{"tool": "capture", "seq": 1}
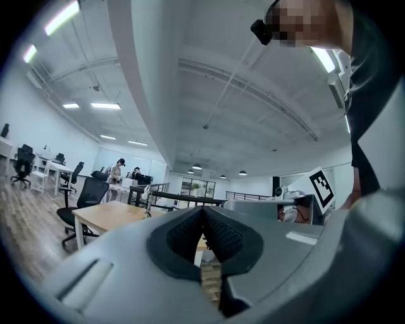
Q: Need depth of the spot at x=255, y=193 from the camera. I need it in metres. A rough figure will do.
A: 5.8
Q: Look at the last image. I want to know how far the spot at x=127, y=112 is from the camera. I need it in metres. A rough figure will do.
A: 3.1
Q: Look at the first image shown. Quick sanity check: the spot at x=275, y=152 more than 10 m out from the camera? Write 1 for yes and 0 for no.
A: 0
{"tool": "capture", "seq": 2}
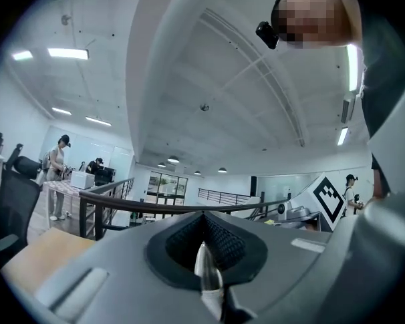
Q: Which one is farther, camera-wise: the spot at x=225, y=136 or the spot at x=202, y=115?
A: spot at x=225, y=136
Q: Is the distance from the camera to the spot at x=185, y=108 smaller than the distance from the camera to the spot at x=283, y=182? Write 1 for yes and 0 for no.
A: 1
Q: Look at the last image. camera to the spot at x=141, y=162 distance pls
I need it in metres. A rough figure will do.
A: 6.4
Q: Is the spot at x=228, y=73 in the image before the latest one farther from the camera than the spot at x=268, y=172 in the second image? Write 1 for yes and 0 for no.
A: 0
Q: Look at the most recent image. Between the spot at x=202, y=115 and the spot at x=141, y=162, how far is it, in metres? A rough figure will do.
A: 5.6
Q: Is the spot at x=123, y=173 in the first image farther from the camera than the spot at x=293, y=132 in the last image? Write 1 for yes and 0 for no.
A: 1
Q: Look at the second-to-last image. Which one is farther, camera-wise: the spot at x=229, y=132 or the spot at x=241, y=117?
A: spot at x=229, y=132
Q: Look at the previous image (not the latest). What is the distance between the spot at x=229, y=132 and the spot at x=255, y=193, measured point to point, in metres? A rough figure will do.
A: 4.6
